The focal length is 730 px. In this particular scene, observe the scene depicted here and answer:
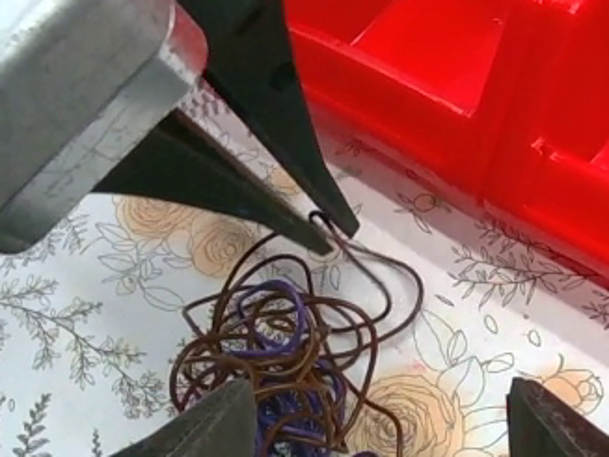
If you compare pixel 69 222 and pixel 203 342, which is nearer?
pixel 203 342

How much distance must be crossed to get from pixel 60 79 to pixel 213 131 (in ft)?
0.799

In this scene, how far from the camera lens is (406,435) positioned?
0.232m

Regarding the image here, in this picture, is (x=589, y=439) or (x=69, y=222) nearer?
(x=589, y=439)

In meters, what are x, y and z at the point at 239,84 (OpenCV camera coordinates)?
(-0.014, -0.032, 0.172)

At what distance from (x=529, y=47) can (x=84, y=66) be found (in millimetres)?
155

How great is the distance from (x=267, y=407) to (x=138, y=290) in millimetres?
101

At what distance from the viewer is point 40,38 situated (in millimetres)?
85

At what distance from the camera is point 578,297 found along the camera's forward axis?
0.238 metres

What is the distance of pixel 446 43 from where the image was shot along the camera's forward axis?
0.313 m

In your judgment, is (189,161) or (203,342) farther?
(203,342)

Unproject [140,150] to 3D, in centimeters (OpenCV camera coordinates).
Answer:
(-3.5, -1.7, 16.7)

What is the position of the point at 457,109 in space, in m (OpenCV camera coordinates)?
(0.049, -0.038, 0.236)

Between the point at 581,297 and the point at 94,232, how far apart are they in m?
0.201

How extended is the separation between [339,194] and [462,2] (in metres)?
0.141

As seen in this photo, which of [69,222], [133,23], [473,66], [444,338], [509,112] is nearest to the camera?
[133,23]

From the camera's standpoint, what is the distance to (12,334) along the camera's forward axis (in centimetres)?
30.7

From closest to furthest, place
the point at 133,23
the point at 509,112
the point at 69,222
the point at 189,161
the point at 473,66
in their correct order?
the point at 133,23
the point at 189,161
the point at 509,112
the point at 473,66
the point at 69,222

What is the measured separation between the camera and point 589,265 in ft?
0.706

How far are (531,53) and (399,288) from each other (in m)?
0.093

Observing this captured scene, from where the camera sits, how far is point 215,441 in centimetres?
11.4

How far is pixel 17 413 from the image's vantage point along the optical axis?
0.285 metres

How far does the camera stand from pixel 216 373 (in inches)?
8.77
